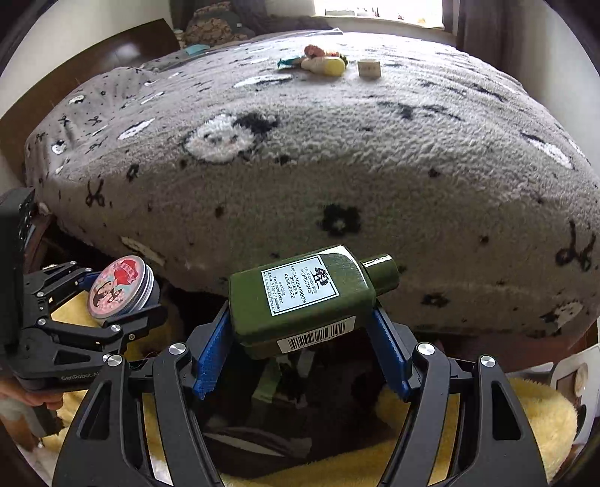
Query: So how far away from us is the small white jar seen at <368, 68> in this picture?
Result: Somewhere near 24.3 cm.
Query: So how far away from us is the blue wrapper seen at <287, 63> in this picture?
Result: Somewhere near 30.7 cm.
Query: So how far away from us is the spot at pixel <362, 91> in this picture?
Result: Somewhere near 21.0 cm.
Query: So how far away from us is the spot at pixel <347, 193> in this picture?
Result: Somewhere near 15.5 cm.
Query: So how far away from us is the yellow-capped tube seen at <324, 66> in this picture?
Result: Somewhere near 26.0 cm.
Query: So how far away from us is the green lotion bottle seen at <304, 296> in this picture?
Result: Somewhere near 9.6 cm.
